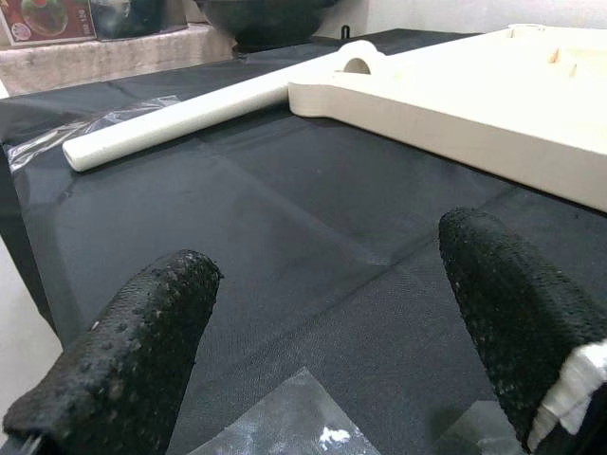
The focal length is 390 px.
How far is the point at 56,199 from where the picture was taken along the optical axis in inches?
10.92

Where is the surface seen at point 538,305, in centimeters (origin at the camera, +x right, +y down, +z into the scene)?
(3.9, 1.3, 6.5)

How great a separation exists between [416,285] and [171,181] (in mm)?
199

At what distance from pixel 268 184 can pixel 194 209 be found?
0.188 feet

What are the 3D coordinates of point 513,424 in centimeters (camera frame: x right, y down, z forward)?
(3.9, 3.8, 7.3)

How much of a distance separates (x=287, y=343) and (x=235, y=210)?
116 millimetres

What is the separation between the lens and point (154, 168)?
313 millimetres

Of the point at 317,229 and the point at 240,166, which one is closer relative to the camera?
the point at 317,229

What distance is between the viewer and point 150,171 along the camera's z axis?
0.309 m

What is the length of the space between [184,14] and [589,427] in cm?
134.6

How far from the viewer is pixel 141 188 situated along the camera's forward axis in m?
0.285

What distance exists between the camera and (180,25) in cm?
114.1

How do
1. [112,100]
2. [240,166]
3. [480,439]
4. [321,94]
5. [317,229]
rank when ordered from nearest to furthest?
[480,439], [317,229], [240,166], [321,94], [112,100]

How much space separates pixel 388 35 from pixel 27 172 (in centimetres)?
77.4

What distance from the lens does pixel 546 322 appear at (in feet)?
0.205

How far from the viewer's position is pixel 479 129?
27.6 centimetres

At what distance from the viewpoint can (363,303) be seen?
0.590ft

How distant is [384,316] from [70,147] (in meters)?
0.288

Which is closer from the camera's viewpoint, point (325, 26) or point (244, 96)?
point (244, 96)

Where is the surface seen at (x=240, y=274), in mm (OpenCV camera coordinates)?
(-35, 25, 200)

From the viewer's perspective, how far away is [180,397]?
7.8cm

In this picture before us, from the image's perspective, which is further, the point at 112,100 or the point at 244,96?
the point at 112,100

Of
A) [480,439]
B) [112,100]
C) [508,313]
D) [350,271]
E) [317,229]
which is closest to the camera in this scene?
[508,313]
